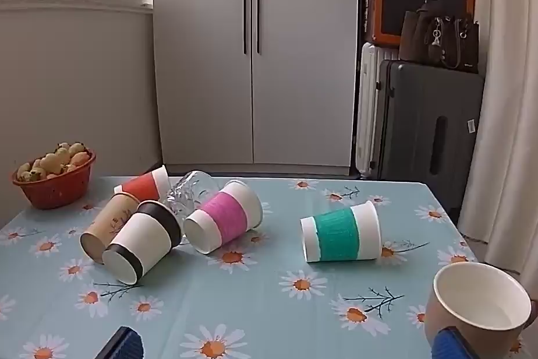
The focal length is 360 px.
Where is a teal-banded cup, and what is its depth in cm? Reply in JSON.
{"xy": [340, 232], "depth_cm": 41.3}
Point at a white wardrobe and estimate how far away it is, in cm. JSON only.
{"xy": [256, 9], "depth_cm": 143.4}
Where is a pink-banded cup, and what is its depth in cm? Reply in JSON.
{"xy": [223, 215], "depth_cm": 44.7}
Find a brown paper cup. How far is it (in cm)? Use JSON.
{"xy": [108, 225], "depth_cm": 42.5}
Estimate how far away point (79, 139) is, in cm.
112.2
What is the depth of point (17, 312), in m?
0.340
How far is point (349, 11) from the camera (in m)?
1.414
